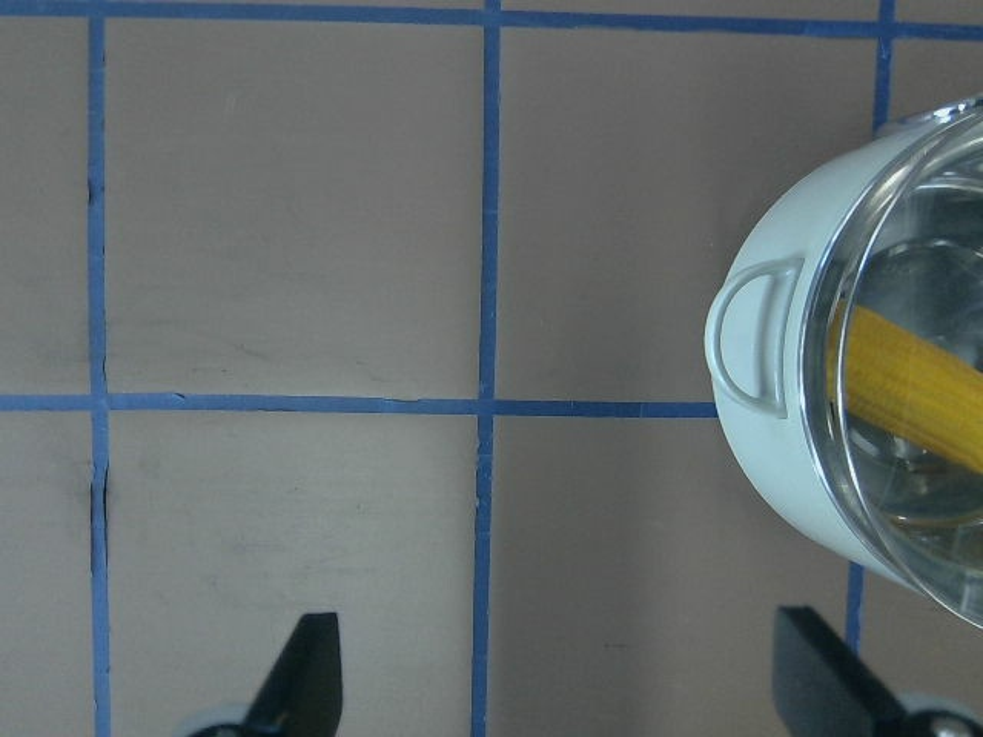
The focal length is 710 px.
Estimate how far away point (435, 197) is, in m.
0.43
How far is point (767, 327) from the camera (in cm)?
33.6
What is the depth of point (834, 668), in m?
0.12
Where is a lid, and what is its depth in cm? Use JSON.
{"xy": [893, 333], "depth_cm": 37.1}
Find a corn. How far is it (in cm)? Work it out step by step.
Position in the image: (910, 387)
Opposite edges: (895, 435), (938, 349)
Apparent span = sqrt((938 - 895)**2 + (435 - 349)**2) = 96 px
Physical span ~ 5.1 cm
Distance = focal length * physical span / apparent span = 710 * 5.1 / 96 = 37.7 cm
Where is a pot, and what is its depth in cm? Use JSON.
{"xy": [845, 337], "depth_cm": 31.3}
